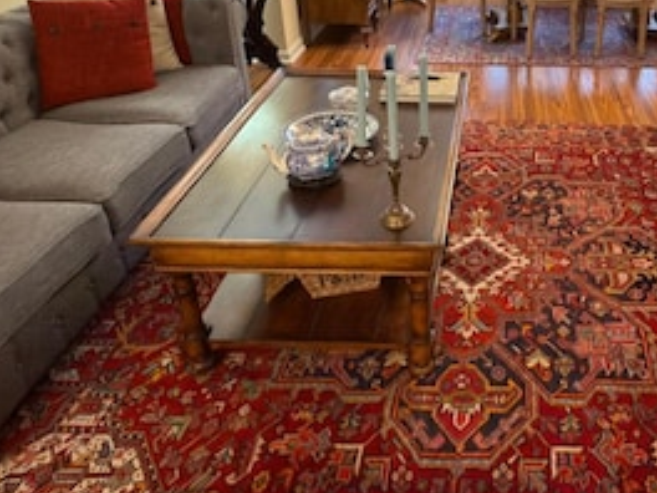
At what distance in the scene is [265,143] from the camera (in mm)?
2299

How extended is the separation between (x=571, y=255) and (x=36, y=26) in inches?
86.8

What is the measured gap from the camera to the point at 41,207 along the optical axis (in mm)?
2189

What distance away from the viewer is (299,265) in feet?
5.95

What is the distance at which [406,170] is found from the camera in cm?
203

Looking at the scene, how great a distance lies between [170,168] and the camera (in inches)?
102

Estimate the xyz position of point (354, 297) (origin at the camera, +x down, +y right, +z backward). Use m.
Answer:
(0.14, 0.10, -2.14)

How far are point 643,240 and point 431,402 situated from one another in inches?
42.1

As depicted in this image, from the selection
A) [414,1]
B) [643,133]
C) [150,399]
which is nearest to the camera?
[150,399]

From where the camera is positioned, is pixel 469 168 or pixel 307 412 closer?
pixel 307 412

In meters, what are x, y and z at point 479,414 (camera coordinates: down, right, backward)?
(0.44, 0.42, -1.85)

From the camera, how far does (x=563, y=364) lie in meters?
1.93

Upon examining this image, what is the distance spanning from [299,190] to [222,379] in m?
0.57

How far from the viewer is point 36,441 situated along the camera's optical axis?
2.05 meters

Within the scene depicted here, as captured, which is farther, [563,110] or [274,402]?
[563,110]

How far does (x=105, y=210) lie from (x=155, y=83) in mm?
876

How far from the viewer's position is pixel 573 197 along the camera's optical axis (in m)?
2.64

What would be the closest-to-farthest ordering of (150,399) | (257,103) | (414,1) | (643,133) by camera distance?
(150,399) < (257,103) < (643,133) < (414,1)

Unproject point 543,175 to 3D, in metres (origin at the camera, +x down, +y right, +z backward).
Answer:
(-0.30, 0.95, -2.81)

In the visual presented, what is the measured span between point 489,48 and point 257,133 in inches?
98.5

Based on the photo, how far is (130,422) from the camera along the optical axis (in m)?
2.05

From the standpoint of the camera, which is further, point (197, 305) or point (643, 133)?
point (643, 133)

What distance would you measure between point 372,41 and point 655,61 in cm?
200
